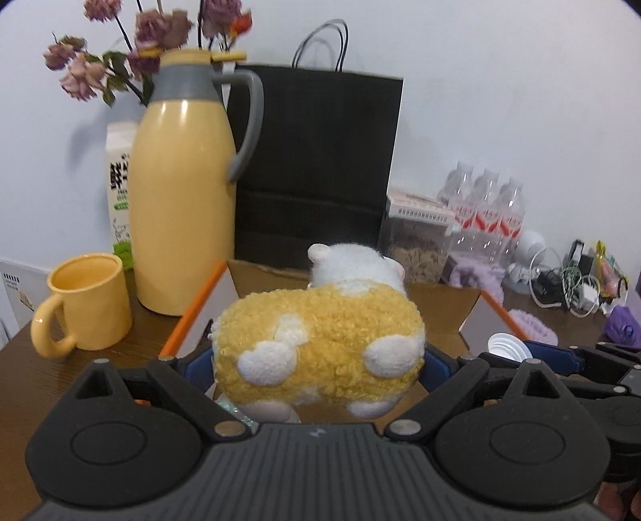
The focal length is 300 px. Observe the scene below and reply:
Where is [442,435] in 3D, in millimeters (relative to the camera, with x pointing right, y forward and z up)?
(28, 55, -37)

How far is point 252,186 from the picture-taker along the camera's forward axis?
429 mm

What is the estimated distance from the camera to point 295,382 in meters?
0.104

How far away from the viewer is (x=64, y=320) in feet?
0.713

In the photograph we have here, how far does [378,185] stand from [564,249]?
1.828 ft

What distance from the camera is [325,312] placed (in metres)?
0.110

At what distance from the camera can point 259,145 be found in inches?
15.99

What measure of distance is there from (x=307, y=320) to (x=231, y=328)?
29 mm

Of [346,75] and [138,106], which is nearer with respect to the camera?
[346,75]

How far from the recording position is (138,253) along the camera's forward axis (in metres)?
0.304

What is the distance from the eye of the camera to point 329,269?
0.534 ft

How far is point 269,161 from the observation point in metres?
0.414

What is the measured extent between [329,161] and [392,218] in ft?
0.399

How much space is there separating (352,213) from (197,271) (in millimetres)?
233

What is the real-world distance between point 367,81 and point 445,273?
1.077 feet

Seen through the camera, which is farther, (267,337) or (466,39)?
(466,39)

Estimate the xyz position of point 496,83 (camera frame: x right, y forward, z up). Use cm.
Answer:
(34.7, 42.6, 36.0)

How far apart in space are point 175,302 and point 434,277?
1.239 ft

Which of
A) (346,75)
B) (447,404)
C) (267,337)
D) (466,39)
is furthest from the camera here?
(466,39)

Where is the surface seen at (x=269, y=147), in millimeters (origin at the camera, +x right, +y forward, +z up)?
(-71, 407, 175)

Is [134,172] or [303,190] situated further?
[303,190]

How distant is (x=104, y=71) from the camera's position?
0.268m

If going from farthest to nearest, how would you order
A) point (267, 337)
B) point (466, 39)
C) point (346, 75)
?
point (466, 39) → point (346, 75) → point (267, 337)
